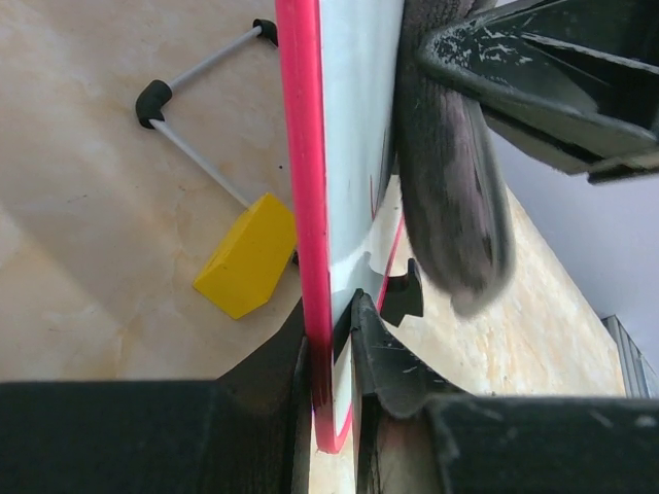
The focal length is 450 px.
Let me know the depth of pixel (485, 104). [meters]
0.161
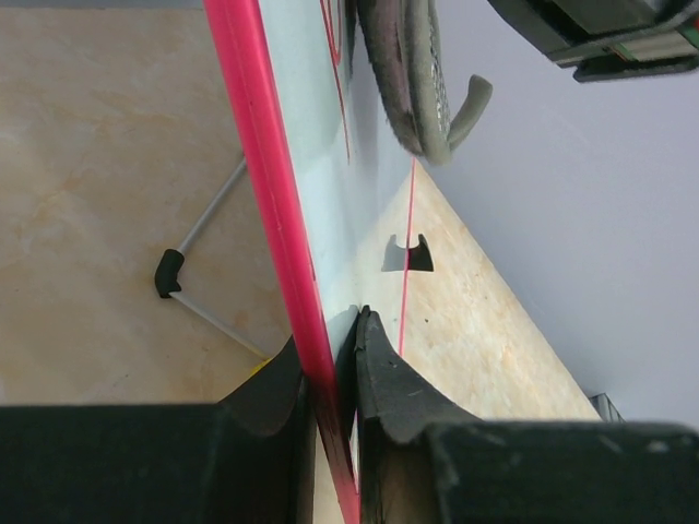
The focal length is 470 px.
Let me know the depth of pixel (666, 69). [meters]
0.118
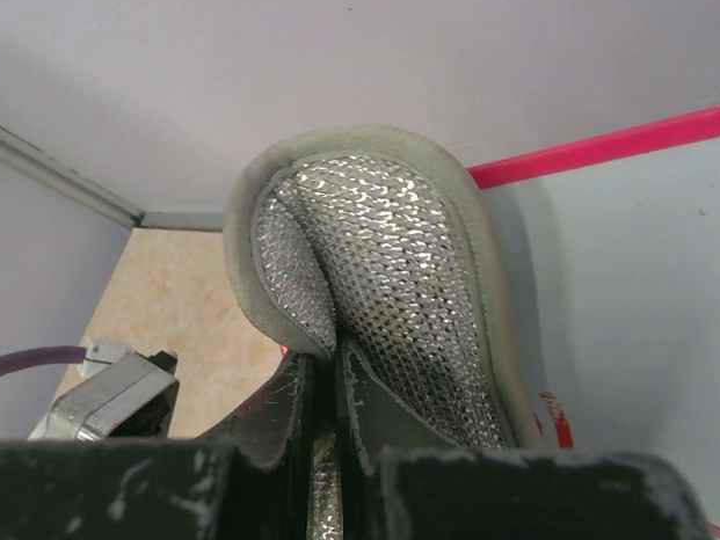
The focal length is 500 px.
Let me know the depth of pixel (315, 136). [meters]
0.125
